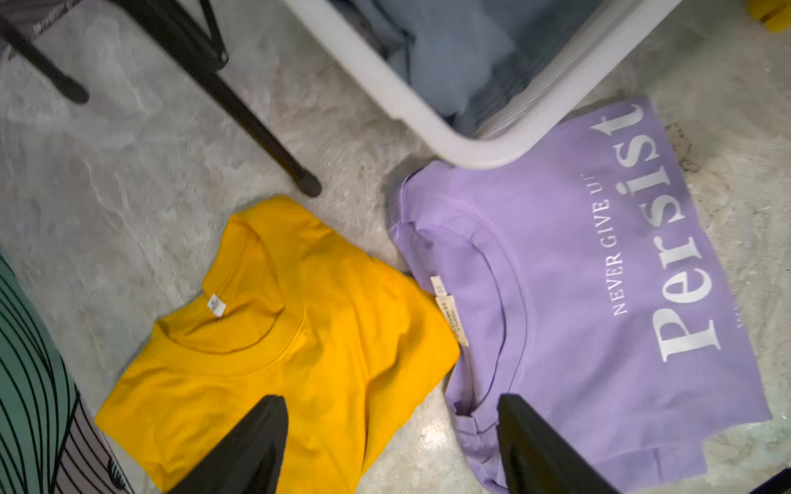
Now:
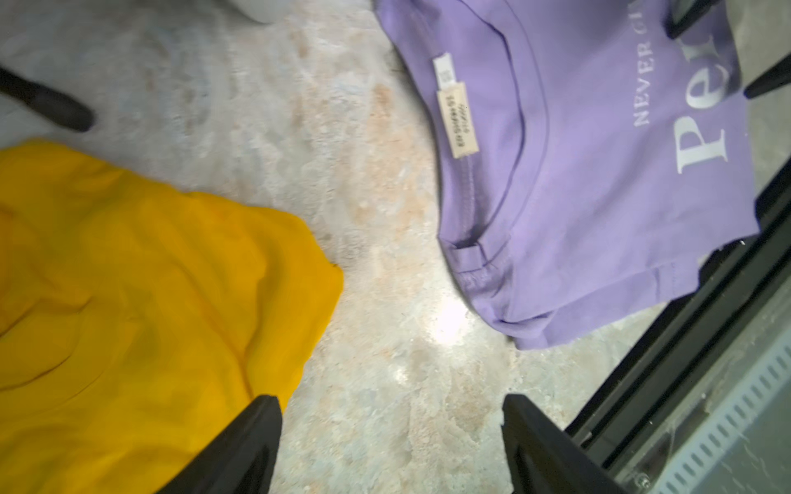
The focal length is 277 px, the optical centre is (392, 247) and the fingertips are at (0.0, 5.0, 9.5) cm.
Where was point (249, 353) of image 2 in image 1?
[375, 386]
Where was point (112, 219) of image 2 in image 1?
[321, 264]
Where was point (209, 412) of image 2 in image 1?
[334, 422]
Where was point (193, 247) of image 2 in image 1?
[367, 297]
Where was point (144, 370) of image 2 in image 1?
[301, 372]
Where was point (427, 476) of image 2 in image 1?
out of view
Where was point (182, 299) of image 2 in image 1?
[347, 331]
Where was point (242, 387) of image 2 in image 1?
[363, 411]
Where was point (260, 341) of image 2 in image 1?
[389, 380]
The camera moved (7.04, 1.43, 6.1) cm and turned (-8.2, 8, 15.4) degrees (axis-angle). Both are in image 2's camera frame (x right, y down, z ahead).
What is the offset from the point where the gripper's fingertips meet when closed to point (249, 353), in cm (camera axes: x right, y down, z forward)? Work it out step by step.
Same point in image 1: (375, 386)
Lens distortion: small
Without the rotation = (375, 386) rotated by (8.2, -8, -15.4) degrees = (369, 345)
Shift in x = 369 − 249 = 120 px
Pixels from centre = 369 − 392 = -23 px
Depth = (focal length × move right − pixels from centre × move ahead) ÷ shift = (277 × 7.04 − (-23) × 6.1) ÷ 120 = (1950.08 − (-140.3)) ÷ 120 = 2090.38 ÷ 120 = 17.4 cm
Right of the camera ≈ -9.0 cm
Down from the camera ≈ 6.2 cm
From the fingertips = (right, down, depth) − fingertips = (-9.0, 6.2, 17.4) − (0.0, 5.0, 9.5) = (-9.0, 1.2, 7.9) cm
If I closed now, would that point be between the fingertips? no
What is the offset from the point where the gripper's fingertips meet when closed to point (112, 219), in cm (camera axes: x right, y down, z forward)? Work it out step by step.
Same point in image 1: (321, 264)
Lens distortion: small
Without the rotation = (321, 264) rotated by (8.2, -8, -15.4) degrees = (281, 249)
Shift in x = 281 − 112 = 169 px
Pixels from centre = 281 − 392 = -111 px
Depth = (focal length × move right − pixels from centre × move ahead) ÷ shift = (277 × 7.04 − (-111) × 6.1) ÷ 169 = (1950.08 − (-677.1)) ÷ 169 = 2627.18 ÷ 169 = 15.5 cm
Right of the camera = (x − centre x) × depth ÷ focal length = (112 − 392) × 15.5 ÷ 277 = -15.7 cm
Down from the camera = (y − centre y) × depth ÷ focal length = (219 − 247) × 15.5 ÷ 277 = -1.6 cm
From the fingertips = (right, down, depth) − fingertips = (-15.7, -1.6, 15.5) − (0.0, 5.0, 9.5) = (-15.7, -6.6, 6.0) cm
If I closed now, would that point be between the fingertips? no
